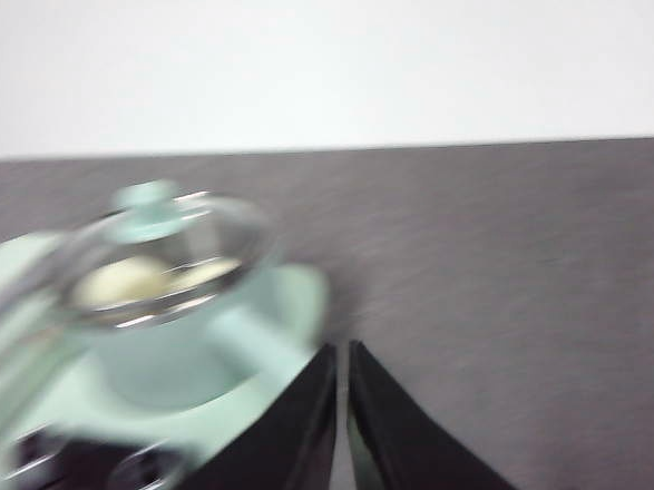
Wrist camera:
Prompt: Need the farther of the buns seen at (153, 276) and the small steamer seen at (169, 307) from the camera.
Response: buns

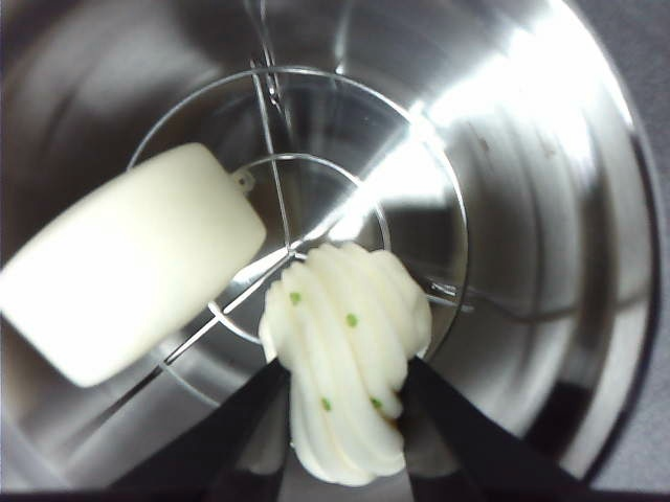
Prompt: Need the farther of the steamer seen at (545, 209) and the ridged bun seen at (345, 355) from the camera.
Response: steamer

